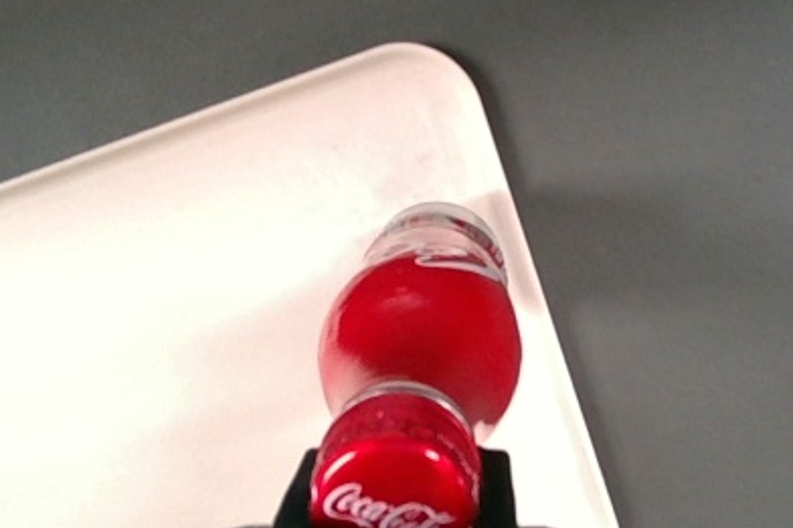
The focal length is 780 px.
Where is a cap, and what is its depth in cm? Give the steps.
Position in the image: (397, 470)
Edges: (314, 476), (478, 488)
Apparent span = sqrt((478 - 314)^2 + (488 - 476)^2) = 164 px
Actual span: about 2.6 cm
Distance = focal length * actual span / apparent span = 780 * 2.6 / 164 = 12.4 cm
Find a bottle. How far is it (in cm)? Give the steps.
Position in the image: (419, 348)
Edges: (324, 387), (509, 397)
Apparent span = sqrt((509 - 324)^2 + (397 - 387)^2) = 185 px
Actual span: about 4.2 cm
Distance = focal length * actual span / apparent span = 780 * 4.2 / 185 = 17.7 cm
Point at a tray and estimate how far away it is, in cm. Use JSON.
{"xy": [51, 373], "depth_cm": 36.9}
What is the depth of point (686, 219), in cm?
33.3
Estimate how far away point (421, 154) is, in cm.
33.6
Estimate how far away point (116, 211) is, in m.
0.354
